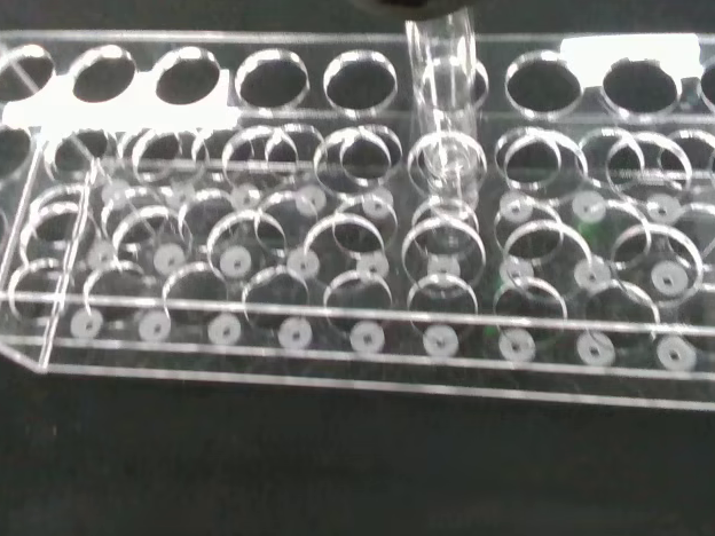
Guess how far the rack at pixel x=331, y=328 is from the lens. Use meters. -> 0.237 meters
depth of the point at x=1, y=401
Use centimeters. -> 23.8 centimeters
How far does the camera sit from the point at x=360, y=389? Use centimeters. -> 22.8 centimeters
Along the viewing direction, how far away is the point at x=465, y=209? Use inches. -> 9.8 inches
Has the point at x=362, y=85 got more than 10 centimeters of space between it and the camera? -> yes
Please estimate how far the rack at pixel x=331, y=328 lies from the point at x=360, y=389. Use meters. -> 0.023 meters
